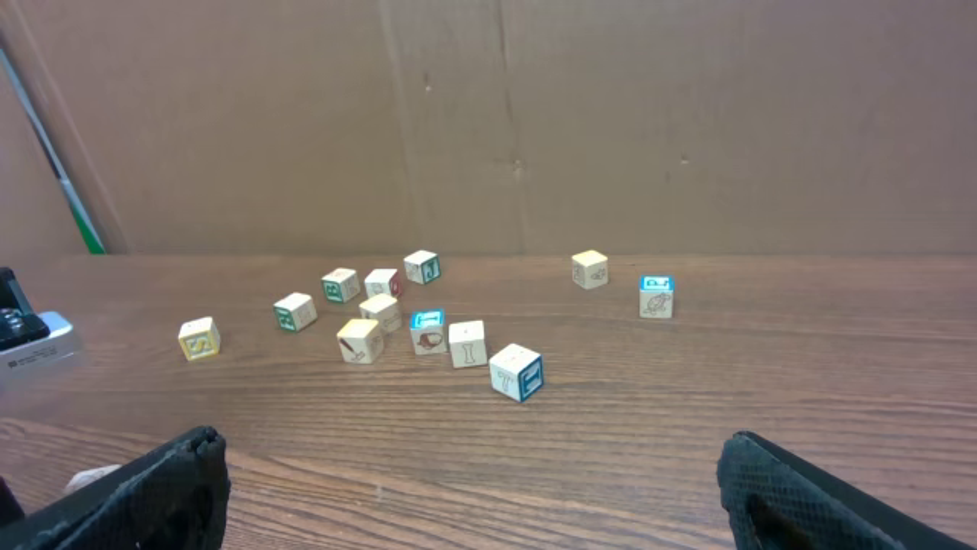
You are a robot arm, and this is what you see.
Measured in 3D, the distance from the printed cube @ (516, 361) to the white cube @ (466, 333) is 6.5 cm.
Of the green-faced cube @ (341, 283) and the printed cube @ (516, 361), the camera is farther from the green-faced cube.
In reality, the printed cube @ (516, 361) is 4.1 cm wide.
